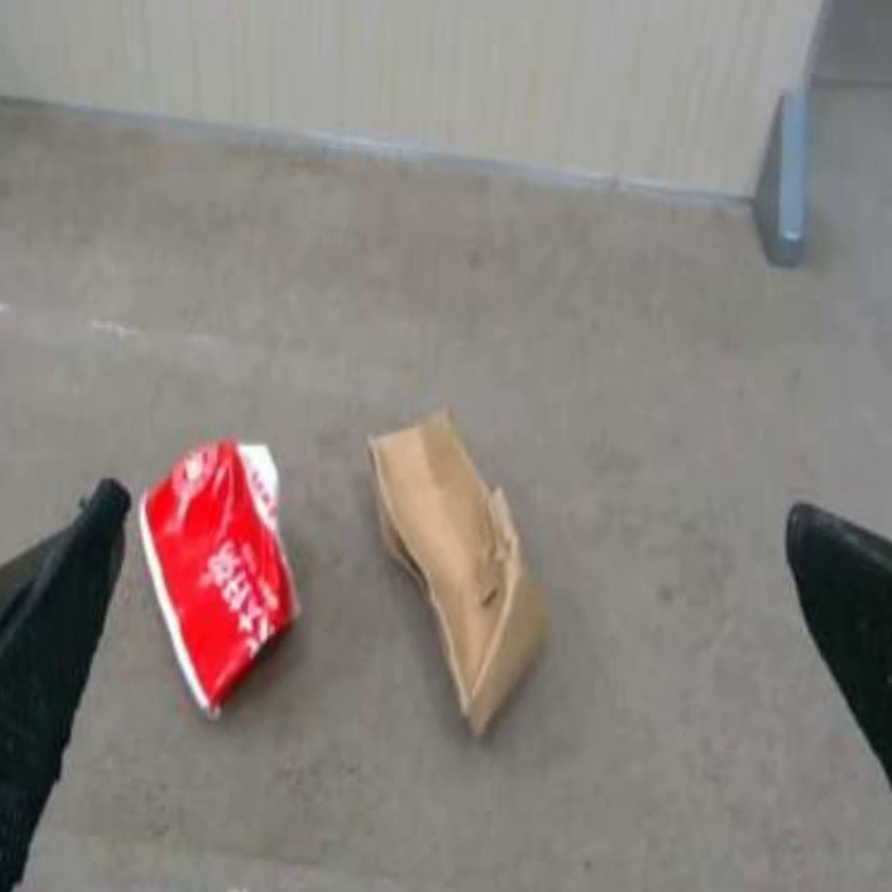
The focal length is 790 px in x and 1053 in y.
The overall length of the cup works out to fifteen centimetres.
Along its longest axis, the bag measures nineteen centimetres.
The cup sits fifty centimetres from the camera.
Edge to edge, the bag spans seven centimetres.
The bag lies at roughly fifty-two centimetres from the camera.
